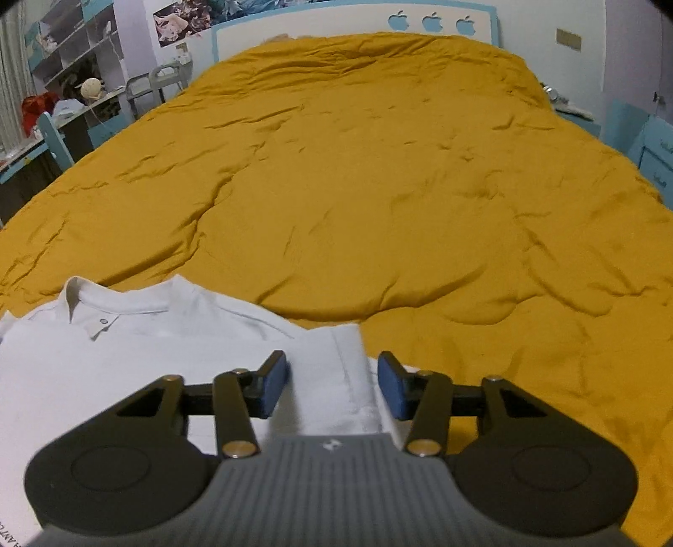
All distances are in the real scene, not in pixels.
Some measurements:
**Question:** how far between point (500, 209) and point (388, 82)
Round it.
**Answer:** They're about 88 cm apart.

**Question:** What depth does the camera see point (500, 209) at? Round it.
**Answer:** Maybe 31 cm.

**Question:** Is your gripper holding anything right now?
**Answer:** No, my gripper's jaws are open with nothing held between them.

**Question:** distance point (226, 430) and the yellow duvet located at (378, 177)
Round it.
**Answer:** I get 38 cm.

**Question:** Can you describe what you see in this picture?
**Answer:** I see a bedroom with a large bed under a mustard-yellow cover, a white garment lying at the near end, a cluttered desk and shelves to the left, and my open black gripper in the foreground.

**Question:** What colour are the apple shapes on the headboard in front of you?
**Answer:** The apple shapes on the headboard are blue.

